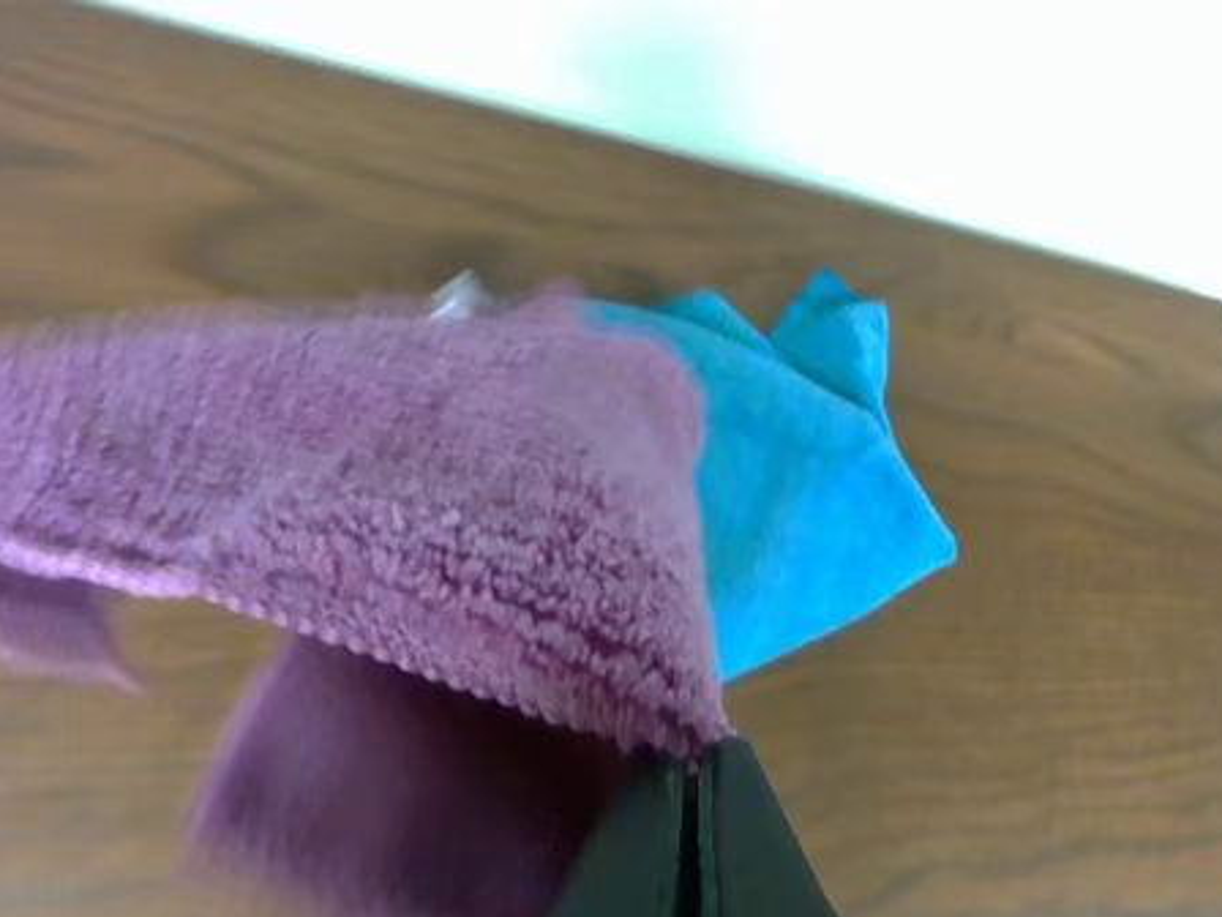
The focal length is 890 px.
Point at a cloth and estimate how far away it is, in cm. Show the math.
Location: (830, 533)
Endpoints: (742, 316), (848, 620)
Apparent size = √((848 - 742)² + (620 - 316)²) = 322 px
True size ≈ 13.7 cm
Distance from the camera = focal length × true size / apparent size = 890 × 13.7 / 322 = 37.9 cm
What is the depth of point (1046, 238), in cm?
49.7
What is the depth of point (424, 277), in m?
0.352
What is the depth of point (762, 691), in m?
0.355
